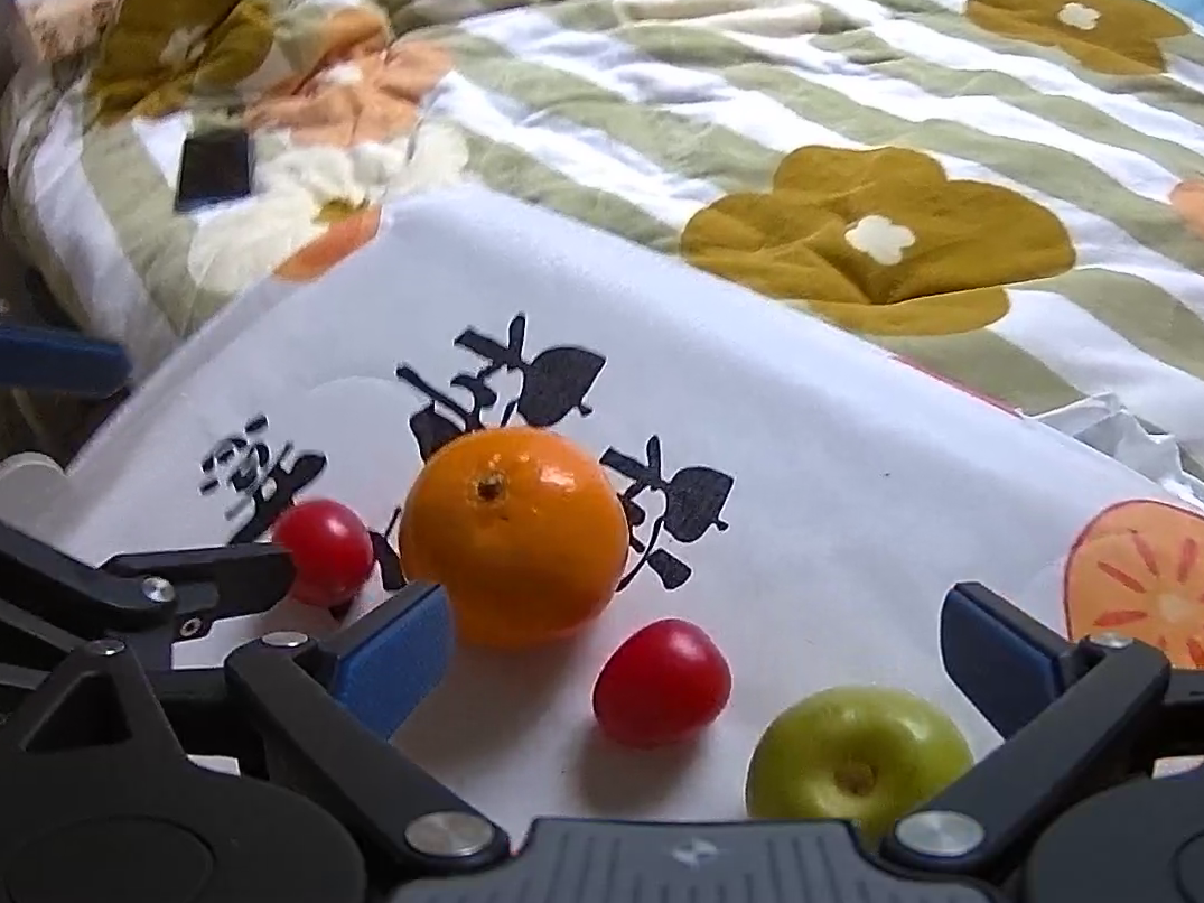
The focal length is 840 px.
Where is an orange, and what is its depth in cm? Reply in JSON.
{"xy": [514, 521], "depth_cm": 19.7}
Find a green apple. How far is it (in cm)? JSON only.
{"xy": [862, 754], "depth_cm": 16.0}
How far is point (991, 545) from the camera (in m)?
0.244
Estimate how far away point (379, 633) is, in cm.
10.3
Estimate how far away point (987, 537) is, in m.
0.246
